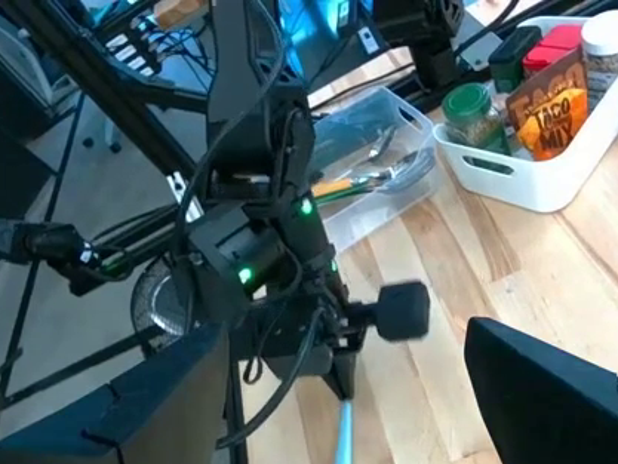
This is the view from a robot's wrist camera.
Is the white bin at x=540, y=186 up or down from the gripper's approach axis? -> Down.
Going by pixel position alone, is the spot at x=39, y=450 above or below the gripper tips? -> Below.
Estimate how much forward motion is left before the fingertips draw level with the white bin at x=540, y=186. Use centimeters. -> 35.1cm.
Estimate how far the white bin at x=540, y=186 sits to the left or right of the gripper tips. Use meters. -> Right by 0.203m.
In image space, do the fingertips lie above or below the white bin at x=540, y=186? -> Below.
